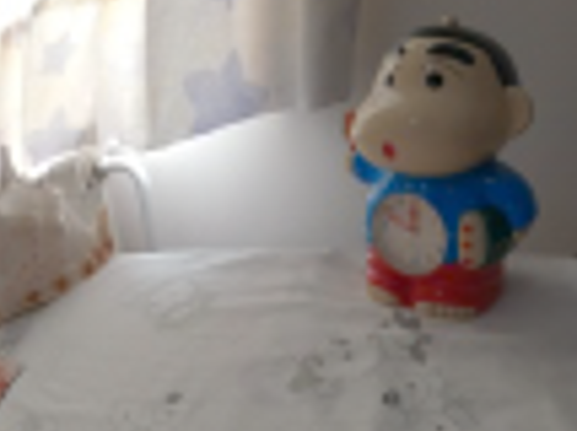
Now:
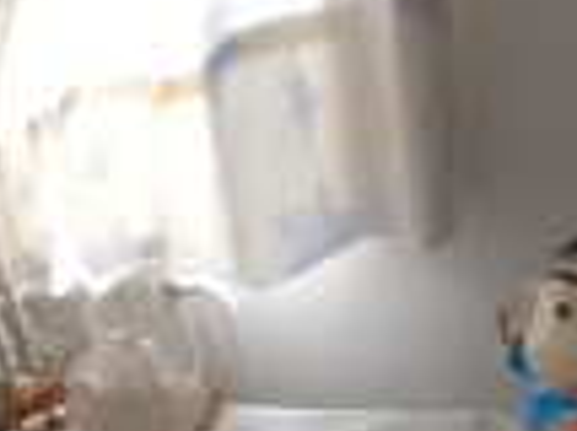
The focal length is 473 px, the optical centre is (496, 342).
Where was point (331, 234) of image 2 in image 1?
[236, 102]
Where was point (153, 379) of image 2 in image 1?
[51, 215]
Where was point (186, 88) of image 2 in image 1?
out of view
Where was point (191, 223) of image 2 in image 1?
[118, 100]
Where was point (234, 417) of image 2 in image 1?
[117, 261]
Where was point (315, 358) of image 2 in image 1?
[216, 237]
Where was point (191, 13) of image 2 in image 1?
out of view
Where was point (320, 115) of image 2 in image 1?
out of view
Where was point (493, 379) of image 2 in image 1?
hidden
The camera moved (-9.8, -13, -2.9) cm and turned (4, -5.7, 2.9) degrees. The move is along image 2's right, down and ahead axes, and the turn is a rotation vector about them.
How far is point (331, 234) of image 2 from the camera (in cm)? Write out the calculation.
Same point in image 1: (236, 102)
Lens distortion: too large to triangulate
Estimated depth ~ 57.8 cm
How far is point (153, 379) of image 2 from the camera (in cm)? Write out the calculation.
Same point in image 1: (51, 215)
Lens distortion: too large to triangulate
Estimated depth ~ 39.3 cm
